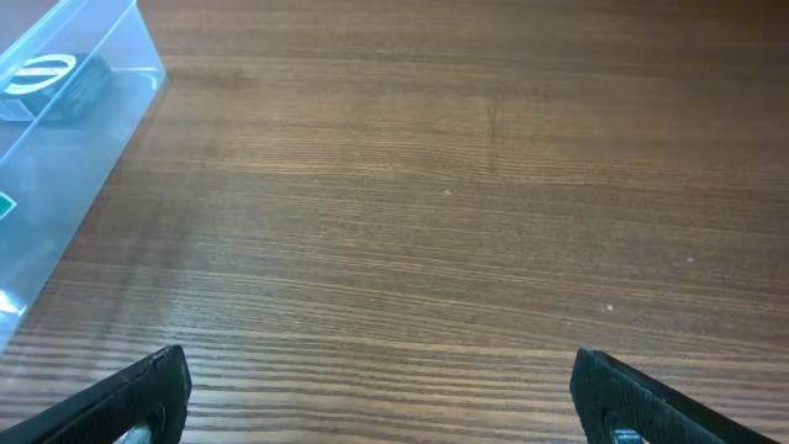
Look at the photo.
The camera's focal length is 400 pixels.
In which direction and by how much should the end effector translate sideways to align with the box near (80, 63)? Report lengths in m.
Left by 0.199 m.
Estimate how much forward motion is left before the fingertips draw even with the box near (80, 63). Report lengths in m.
About 0.197 m.
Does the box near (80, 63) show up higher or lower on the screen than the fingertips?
Higher.
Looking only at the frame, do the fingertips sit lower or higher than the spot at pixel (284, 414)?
Higher.
